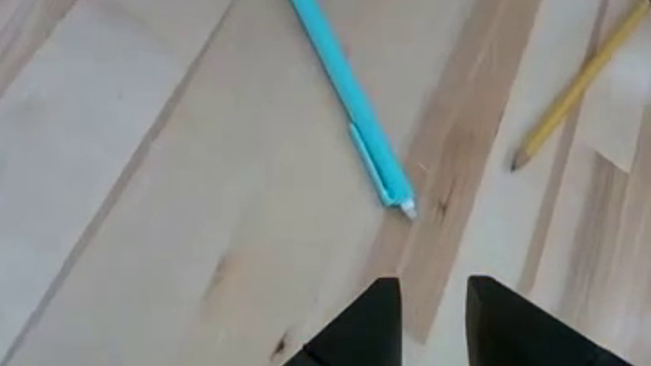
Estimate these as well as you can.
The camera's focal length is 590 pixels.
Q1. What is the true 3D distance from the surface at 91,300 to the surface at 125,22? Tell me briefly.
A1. Estimated: 102 mm.

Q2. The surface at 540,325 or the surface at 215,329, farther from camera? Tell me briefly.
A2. The surface at 215,329, it's more distant.

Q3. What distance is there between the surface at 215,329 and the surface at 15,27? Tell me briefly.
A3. 124 mm

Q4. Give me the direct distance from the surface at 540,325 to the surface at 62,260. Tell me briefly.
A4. Approximately 165 mm.

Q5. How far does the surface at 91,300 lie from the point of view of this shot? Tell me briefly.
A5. Estimated at 197 mm.

